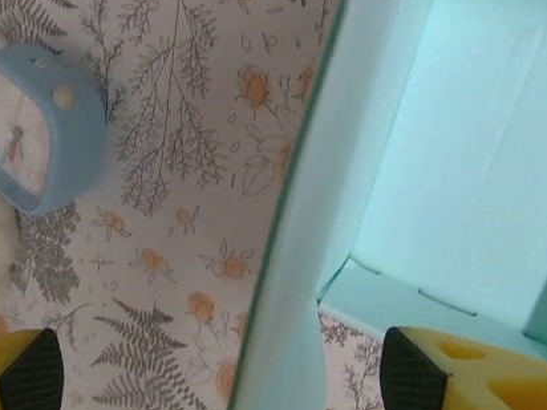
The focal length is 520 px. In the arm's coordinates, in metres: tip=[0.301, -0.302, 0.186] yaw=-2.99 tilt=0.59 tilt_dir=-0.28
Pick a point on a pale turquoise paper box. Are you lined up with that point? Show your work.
Pale turquoise paper box: pixel (454, 202)
Going straight down, the gripper lands at: (409, 168)
Gap right in the picture ≈ 0.019 m
Gap up in the picture ≈ -0.013 m
Picture right, in the arm's axes = (cos(yaw), sin(yaw)) = (cos(-2.99), sin(-2.99)) = (-0.989, -0.151)
Picture up, in the arm's axes = (-sin(yaw), cos(yaw)) = (0.151, -0.989)
Move = gap right × picture right + gap up × picture up = 0.019 × (-0.989, -0.151) + (-0.013) × (0.151, -0.989) = (-0.021, 0.010) m
New position = tip + move = (0.301, -0.302) + (-0.021, 0.010) = (0.280, -0.292) m
Distance to move = √((-0.021)² + 0.010²) = 0.023 m
Lined up (within 0.02 m)? 0.023 ≥ 0.02, so no
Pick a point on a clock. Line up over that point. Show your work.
Clock: pixel (33, 110)
Going straight down, the gripper lands at: (409, 168)
Gap right in the picture ≈ -0.200 m
Gap up in the picture ≈ 0.021 m
Picture right, in the arm's axes = (cos(yaw), sin(yaw)) = (cos(-2.99), sin(-2.99)) = (-0.989, -0.151)
Picture up, in the arm's axes = (-sin(yaw), cos(yaw)) = (0.151, -0.989)
Move = gap right × picture right + gap up × picture up = -0.200 × (-0.989, -0.151) + 0.021 × (0.151, -0.989) = (0.201, 0.009) m
New position = tip + move = (0.301, -0.302) + (0.201, 0.009) = (0.502, -0.293) m
Distance to move = √(0.201² + 0.009²) = 0.201 m
Already lined up (within 0.02 m)? 0.201 ≥ 0.02, so no
